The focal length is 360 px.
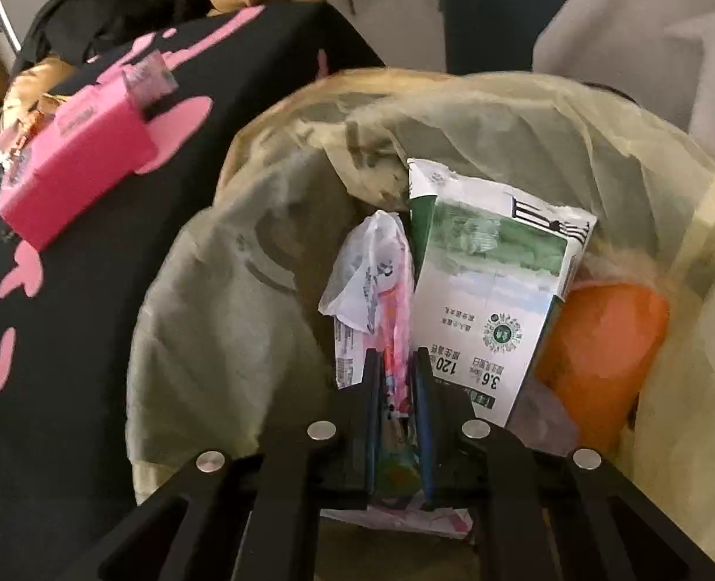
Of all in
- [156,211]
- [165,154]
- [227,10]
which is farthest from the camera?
[227,10]

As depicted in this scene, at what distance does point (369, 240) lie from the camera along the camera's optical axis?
12.3 centimetres

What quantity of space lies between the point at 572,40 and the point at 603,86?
1.86 inches

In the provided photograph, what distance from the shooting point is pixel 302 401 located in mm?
125

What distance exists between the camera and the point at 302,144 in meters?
0.14

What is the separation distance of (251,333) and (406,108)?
107mm

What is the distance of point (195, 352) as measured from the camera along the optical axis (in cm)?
11.4

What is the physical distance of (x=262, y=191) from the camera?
13.1 centimetres

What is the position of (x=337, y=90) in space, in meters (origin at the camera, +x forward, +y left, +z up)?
(0.151, 0.011, 0.094)

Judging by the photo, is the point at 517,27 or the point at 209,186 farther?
the point at 517,27

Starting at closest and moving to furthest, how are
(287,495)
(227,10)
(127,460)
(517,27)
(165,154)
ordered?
(287,495) < (127,460) < (165,154) < (517,27) < (227,10)

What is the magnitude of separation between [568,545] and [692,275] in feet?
0.33

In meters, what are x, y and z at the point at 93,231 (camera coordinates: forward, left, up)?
(0.158, 0.147, 0.029)

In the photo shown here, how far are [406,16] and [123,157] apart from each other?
1950 millimetres

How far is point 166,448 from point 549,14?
1.132 ft

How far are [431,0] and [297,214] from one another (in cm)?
226.8

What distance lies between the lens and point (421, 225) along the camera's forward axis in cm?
12.6

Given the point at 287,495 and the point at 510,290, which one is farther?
the point at 510,290

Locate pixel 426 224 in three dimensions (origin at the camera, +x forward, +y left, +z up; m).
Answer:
(0.125, -0.024, 0.023)

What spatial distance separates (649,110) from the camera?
166mm

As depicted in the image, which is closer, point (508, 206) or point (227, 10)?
point (508, 206)

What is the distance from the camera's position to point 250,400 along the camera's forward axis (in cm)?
11.8

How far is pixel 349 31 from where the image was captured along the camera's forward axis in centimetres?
33.2
